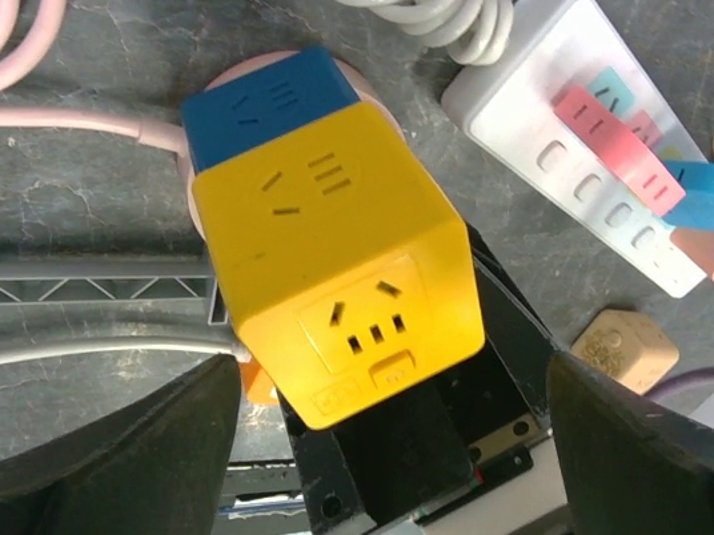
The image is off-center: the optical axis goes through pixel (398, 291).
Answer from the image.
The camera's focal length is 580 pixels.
(1) Assuming the axes x right, y up, z backward, what is the location of the white power strip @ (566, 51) in mm relative to the camera?
Solution: (76, 108, -257)
